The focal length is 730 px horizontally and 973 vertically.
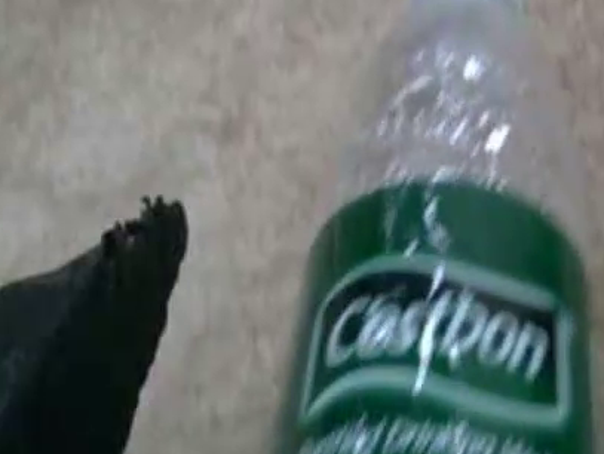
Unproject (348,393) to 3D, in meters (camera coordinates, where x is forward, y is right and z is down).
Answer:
(0.116, 0.008, 0.020)

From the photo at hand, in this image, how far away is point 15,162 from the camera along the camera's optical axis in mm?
235

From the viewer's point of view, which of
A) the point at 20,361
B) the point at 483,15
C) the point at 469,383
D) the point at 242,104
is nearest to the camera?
the point at 20,361

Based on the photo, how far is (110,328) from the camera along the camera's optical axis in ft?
0.326

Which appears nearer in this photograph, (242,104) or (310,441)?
(310,441)

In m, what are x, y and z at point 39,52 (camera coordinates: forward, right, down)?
(0.258, -0.086, -0.044)

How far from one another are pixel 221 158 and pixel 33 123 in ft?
0.202

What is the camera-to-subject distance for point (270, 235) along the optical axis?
8.28 inches

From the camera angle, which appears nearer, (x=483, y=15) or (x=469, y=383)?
(x=469, y=383)

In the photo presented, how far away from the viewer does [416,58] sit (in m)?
0.165

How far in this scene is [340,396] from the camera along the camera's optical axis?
4.60 inches

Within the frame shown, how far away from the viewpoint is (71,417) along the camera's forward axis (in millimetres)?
89

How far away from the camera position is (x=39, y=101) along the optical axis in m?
0.247

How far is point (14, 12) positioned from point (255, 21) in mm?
84

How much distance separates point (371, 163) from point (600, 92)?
0.115 metres

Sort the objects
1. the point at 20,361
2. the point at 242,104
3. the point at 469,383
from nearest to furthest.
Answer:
the point at 20,361
the point at 469,383
the point at 242,104

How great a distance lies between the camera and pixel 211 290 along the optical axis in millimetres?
204

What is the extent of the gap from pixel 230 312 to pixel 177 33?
0.090 m

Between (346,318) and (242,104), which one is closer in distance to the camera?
(346,318)

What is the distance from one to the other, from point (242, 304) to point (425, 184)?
80mm

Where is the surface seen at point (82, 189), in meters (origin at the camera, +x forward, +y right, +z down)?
(0.227, -0.063, -0.008)

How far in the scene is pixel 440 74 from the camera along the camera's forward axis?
0.157 m

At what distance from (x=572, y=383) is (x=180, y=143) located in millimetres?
145
